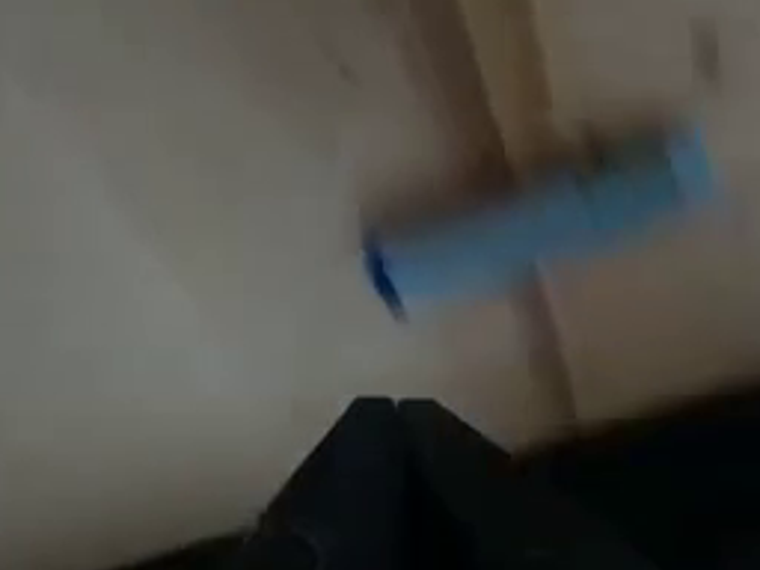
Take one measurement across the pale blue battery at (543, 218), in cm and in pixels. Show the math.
Real size ≈ 4.5 cm
Edges: (370, 277), (708, 163)
Apparent size = sqrt((708 - 370)^2 + (277 - 163)^2) = 357 px
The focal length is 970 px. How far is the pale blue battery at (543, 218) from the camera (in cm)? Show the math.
Distance from the camera = focal length * real size / apparent size = 970 * 4.5 / 357 = 12.2 cm
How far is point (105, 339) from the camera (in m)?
0.13
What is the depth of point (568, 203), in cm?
12.4
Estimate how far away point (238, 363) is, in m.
0.14
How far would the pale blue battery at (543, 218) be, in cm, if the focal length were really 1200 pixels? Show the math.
Distance from the camera = focal length * real size / apparent size = 1200 * 4.5 / 357 = 15.1 cm
